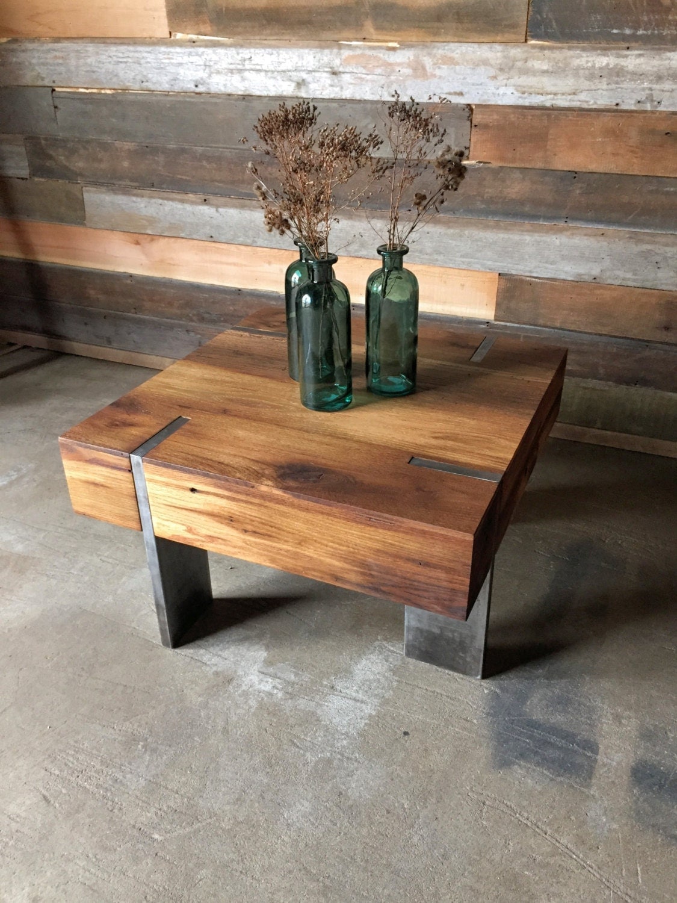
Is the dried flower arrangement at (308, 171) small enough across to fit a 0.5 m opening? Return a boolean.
true
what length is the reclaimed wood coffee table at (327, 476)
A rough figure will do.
0.8 m end to end.
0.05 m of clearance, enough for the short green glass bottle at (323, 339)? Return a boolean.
false
